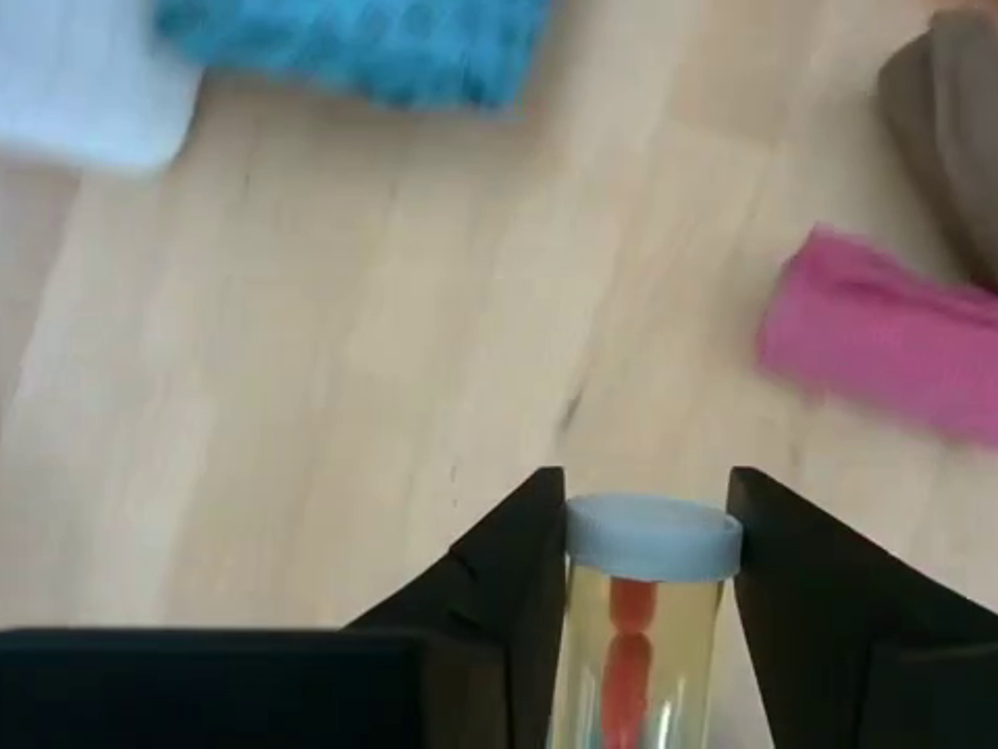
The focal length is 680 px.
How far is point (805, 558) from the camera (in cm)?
7.4
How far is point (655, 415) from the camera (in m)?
0.28
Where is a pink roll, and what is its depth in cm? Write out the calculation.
Position in the image: (907, 344)
Edge pixels: (905, 416), (954, 288)
Size in the image = sqrt((954 - 905)^2 + (416 - 288)^2) = 137 px
True size ≈ 4.8 cm
Depth = focal length * true size / size in the image = 680 * 4.8 / 137 = 23.8 cm
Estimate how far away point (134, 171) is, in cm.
29.0
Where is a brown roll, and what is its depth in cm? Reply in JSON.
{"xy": [957, 111], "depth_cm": 24.1}
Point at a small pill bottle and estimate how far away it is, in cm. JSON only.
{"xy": [653, 544], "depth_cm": 8.6}
